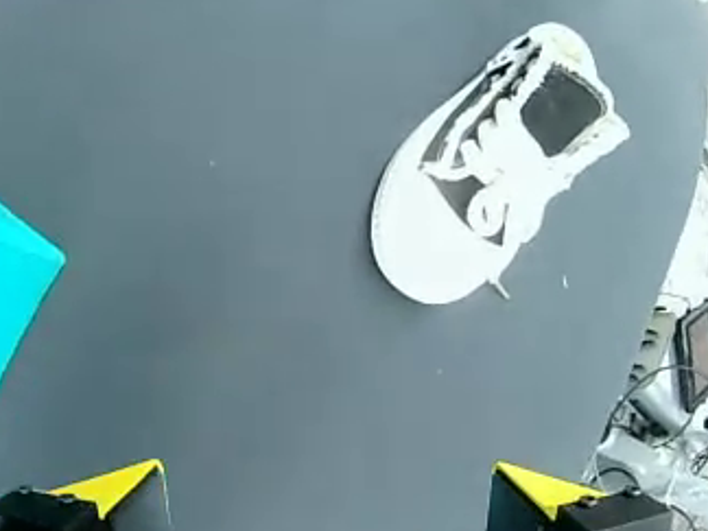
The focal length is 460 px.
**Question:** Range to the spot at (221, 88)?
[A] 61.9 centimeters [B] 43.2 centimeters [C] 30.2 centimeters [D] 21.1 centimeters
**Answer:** [C]

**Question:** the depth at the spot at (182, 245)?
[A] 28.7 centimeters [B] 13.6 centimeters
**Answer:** [A]

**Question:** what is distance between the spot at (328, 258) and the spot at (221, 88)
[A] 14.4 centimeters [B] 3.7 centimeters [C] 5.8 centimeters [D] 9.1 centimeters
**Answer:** [A]

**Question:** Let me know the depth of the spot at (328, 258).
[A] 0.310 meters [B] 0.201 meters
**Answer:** [A]

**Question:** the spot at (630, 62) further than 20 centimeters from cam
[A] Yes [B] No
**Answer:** [A]

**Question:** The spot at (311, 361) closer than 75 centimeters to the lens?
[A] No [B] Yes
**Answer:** [B]

